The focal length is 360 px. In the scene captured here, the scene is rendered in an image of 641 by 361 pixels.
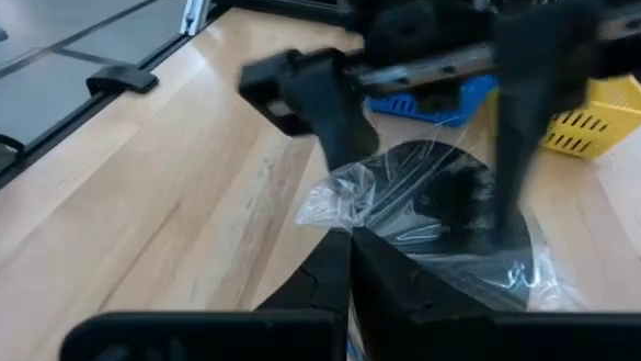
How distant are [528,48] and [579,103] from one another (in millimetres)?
41

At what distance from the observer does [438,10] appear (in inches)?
5.48

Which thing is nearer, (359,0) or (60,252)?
(359,0)

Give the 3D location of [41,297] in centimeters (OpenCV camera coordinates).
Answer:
(-14.3, 6.0, 18.0)

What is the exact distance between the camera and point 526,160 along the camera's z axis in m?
0.119

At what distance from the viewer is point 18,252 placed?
0.643ft

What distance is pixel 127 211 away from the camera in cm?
22.4

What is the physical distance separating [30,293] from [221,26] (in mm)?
358

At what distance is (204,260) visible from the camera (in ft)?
0.674

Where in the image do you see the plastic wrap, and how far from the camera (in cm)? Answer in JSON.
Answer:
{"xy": [431, 215], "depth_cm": 14.0}

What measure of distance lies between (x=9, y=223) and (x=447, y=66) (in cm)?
25.6

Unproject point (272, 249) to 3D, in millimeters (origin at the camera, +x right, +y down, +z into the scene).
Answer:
(-29, 41, 215)

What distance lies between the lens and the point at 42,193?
0.227 meters

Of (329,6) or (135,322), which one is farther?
(329,6)

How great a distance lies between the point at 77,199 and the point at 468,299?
0.244m

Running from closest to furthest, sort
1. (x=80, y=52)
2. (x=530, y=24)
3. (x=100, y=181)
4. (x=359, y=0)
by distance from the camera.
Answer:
1. (x=530, y=24)
2. (x=359, y=0)
3. (x=100, y=181)
4. (x=80, y=52)

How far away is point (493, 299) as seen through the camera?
12.8cm

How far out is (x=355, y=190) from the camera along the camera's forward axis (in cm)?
14.4
